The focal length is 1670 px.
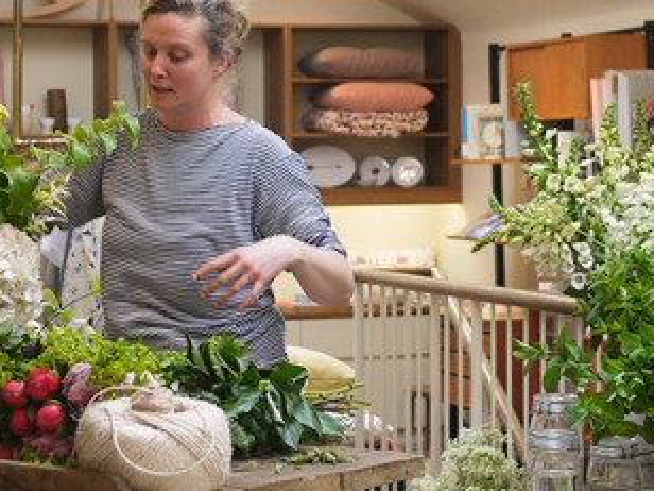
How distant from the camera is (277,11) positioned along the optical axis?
870 centimetres

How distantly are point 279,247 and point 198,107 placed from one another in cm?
46

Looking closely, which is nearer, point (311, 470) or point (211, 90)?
point (311, 470)

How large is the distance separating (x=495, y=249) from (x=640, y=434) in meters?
5.70

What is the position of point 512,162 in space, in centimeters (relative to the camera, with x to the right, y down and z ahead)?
(90, -40, 807)

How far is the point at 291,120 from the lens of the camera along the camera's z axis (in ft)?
28.6

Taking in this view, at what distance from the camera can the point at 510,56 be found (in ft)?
25.1

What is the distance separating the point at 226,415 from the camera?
2314 mm

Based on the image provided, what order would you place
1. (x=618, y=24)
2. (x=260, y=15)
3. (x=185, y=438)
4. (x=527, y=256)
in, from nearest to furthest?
(x=185, y=438) < (x=527, y=256) < (x=618, y=24) < (x=260, y=15)

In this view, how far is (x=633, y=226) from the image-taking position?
2.34 meters

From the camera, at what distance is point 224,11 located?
2.90 meters

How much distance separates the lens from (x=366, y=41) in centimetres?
894

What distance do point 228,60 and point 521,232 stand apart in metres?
0.74

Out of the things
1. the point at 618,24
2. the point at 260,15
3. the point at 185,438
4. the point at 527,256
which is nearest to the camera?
the point at 185,438

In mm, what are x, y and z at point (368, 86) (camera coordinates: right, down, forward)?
(212, -807, 8521)

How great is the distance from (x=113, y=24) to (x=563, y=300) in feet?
17.4

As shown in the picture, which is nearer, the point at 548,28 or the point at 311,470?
the point at 311,470

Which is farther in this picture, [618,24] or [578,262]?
[618,24]

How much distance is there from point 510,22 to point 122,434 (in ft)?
20.7

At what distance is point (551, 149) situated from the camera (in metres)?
2.39

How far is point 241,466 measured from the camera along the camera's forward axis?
7.57 ft

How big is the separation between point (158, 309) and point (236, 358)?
0.43m

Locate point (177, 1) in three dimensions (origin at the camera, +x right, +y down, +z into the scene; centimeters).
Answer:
(-25, -41, 285)
